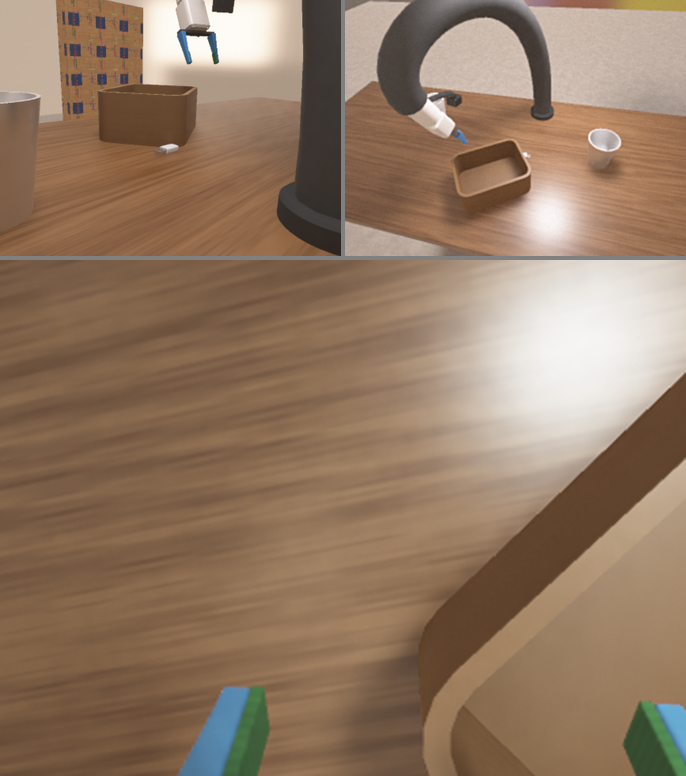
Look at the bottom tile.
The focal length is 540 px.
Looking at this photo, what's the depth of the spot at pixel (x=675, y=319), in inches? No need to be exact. The camera is separated from the spot at pixel (x=675, y=319) by 8 in.
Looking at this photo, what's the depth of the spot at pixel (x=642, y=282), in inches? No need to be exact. The camera is separated from the spot at pixel (x=642, y=282) by 8 in.
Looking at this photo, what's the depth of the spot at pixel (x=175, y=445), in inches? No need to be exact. The camera is separated from the spot at pixel (x=175, y=445) by 9 in.
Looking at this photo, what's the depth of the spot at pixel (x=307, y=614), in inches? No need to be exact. The camera is separated from the spot at pixel (x=307, y=614) by 9 in.
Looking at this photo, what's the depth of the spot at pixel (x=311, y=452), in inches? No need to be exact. The camera is separated from the spot at pixel (x=311, y=452) by 9 in.
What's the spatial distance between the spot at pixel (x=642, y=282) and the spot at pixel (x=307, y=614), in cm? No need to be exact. Straight-line distance, the spot at pixel (x=642, y=282) to the spot at pixel (x=307, y=614): 18 cm.
